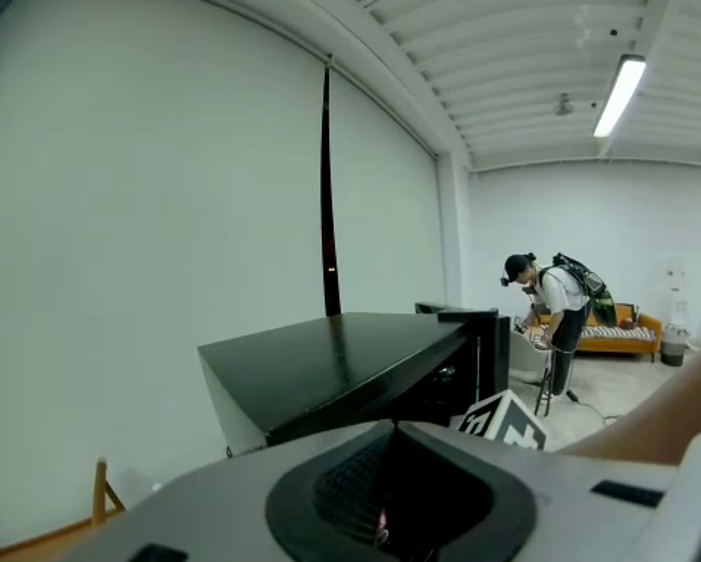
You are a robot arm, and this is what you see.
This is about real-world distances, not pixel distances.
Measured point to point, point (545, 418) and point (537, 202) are two hundred ninety-four centimetres apart.
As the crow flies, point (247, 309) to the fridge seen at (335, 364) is seventy-six centimetres.
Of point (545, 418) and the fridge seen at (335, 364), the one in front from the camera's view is the fridge seen at (335, 364).
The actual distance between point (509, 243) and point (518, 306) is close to ninety-eight centimetres.
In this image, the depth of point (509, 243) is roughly two hundred seventy-nine centimetres.
